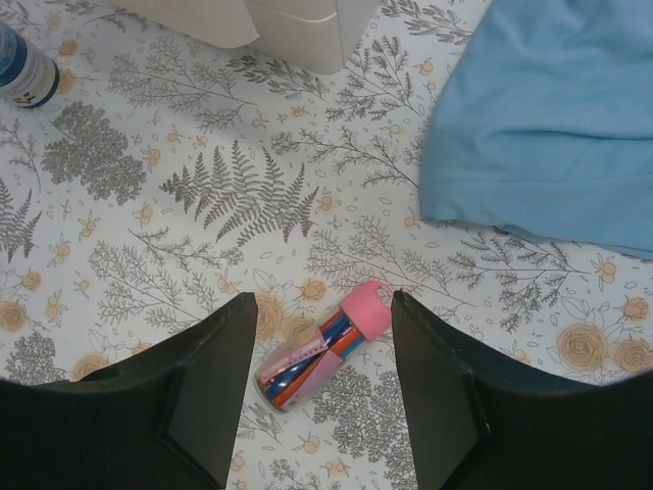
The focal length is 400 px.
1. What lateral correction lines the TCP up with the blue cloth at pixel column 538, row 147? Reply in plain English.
Looks like 166mm to the right.
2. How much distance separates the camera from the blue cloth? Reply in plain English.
312mm or so.
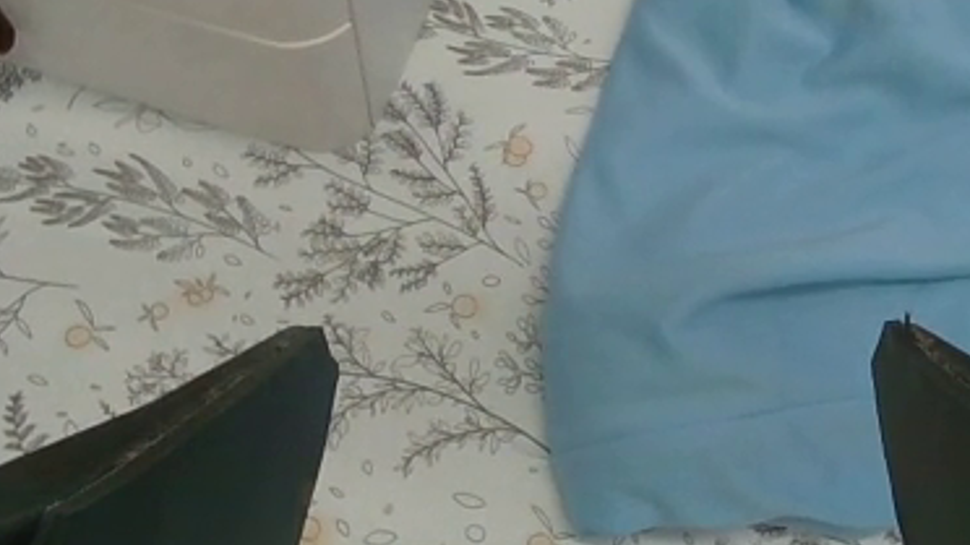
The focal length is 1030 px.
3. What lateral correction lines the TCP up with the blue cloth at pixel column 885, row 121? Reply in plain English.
Looks like 105mm to the right.
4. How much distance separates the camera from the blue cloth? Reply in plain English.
391mm or so.
